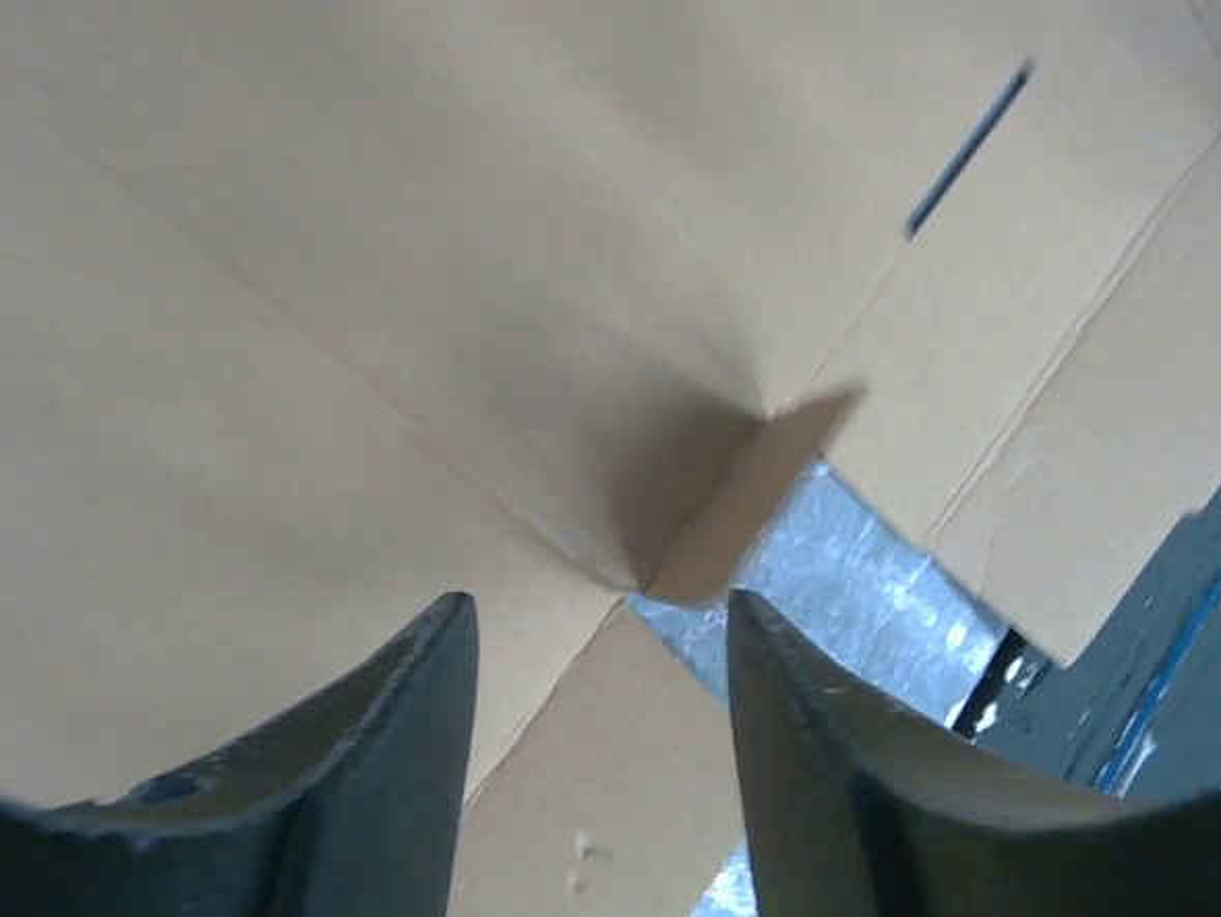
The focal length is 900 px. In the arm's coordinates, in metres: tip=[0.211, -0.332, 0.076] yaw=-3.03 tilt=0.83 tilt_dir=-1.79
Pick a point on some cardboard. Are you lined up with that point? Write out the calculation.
Cardboard: at (276, 315)
Where the gripper would land if lowered vertically: (509, 552)
Offset right in the image ~ -0.048 m
Offset up in the image ~ 0.054 m
Image right, in the arm's axes = (cos(yaw), sin(yaw)) = (cos(-3.03), sin(-3.03)) = (-0.994, -0.111)
Image up, in the arm's axes = (-sin(yaw), cos(yaw)) = (0.111, -0.994)
Move = offset right * image right + offset up * image up = -0.048 * (-0.994, -0.111) + 0.054 * (0.111, -0.994) = (0.054, -0.048) m
Target = tip + move = (0.211, -0.332) + (0.054, -0.048) = (0.265, -0.380) m
Length of the move = sqrt(0.054**2 + (-0.048)**2) = 0.072 m
Lined up (within 0.02 m)? 0.072 >= 0.02, so no
